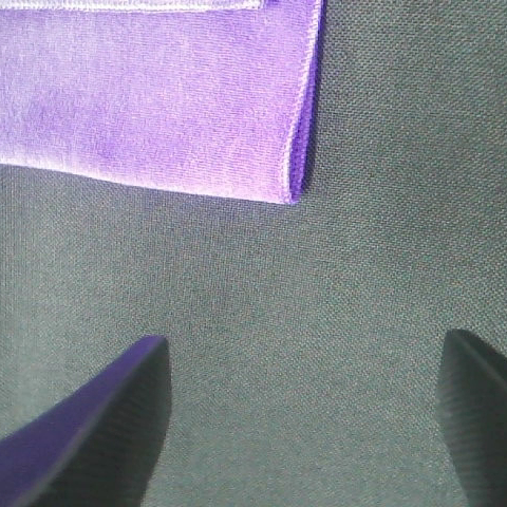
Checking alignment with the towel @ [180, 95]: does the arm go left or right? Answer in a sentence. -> For alignment with the towel @ [180, 95], the direction of travel is left.
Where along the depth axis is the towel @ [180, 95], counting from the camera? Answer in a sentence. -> From where the picture was taken, the towel @ [180, 95] is about 9.9 in away.
